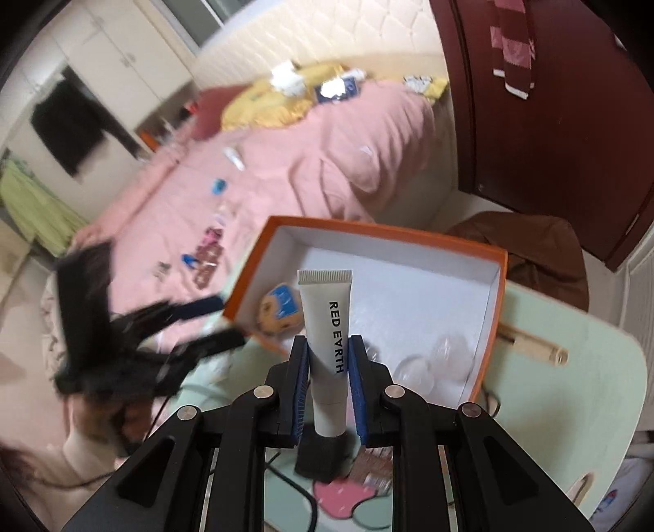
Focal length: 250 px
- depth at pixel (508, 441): 0.046 m.
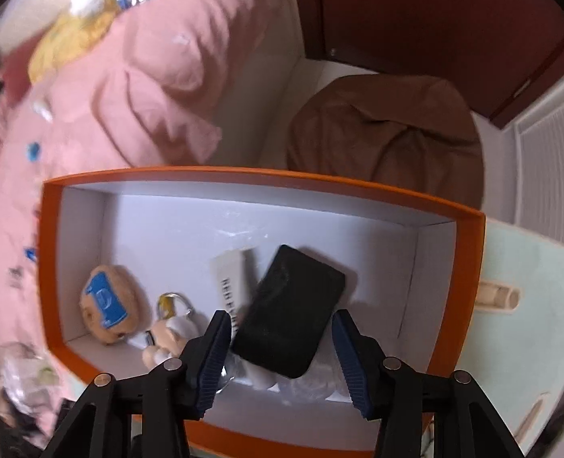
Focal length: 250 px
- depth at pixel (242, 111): 0.532 m.
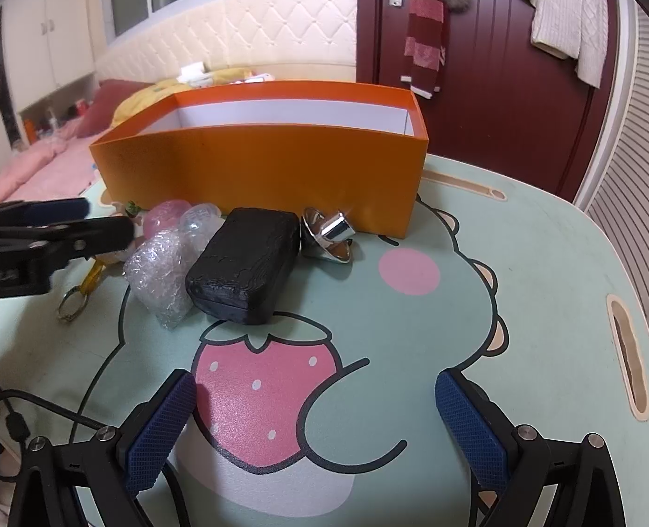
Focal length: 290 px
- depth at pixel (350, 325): 0.132 m.
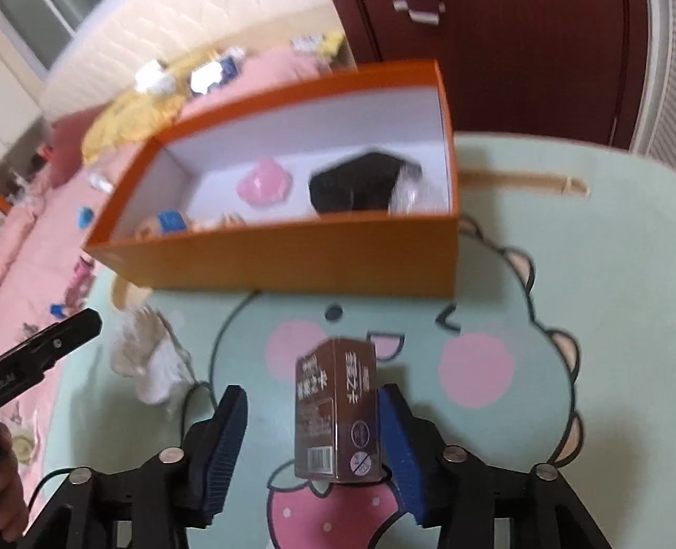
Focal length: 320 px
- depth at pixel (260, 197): 0.230 m.
